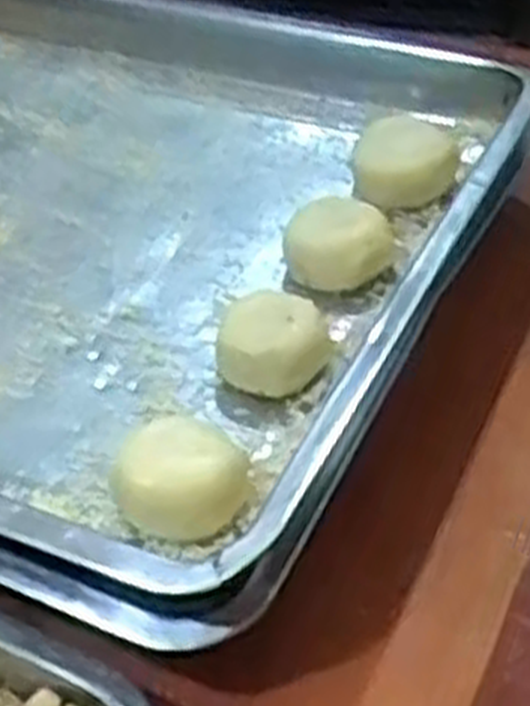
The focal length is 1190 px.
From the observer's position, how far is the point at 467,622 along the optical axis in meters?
0.49

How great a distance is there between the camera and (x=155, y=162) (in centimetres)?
70.0

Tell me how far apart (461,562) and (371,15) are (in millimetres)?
534

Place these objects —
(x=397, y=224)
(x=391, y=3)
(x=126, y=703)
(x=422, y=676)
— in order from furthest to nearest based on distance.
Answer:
(x=391, y=3) > (x=397, y=224) > (x=422, y=676) > (x=126, y=703)

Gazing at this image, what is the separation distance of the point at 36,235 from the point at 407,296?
23.5 centimetres

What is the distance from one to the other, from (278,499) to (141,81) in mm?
393

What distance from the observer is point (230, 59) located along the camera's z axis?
763 millimetres

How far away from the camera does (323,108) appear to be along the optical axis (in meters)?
0.72

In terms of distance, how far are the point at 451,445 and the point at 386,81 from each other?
0.812 feet

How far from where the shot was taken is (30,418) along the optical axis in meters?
0.55

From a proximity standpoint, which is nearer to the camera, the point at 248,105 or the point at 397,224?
the point at 397,224

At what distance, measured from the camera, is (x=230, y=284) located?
61.4 cm

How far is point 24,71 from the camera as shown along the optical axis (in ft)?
2.56

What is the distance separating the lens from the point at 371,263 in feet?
1.96

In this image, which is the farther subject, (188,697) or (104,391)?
(104,391)

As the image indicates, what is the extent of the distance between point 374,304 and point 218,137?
0.586ft

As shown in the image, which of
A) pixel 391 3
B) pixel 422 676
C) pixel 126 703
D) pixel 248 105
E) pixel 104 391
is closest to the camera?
pixel 126 703

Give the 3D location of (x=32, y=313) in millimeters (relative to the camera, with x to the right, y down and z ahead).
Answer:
(-119, -21, 607)

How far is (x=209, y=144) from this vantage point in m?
0.70

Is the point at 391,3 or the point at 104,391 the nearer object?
the point at 104,391

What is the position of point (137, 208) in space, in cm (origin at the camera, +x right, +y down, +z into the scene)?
(-7.2, -8.2, 66.4)

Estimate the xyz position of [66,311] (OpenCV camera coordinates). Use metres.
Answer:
(-0.101, -0.021, 0.606)

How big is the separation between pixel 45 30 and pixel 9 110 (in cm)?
10.9
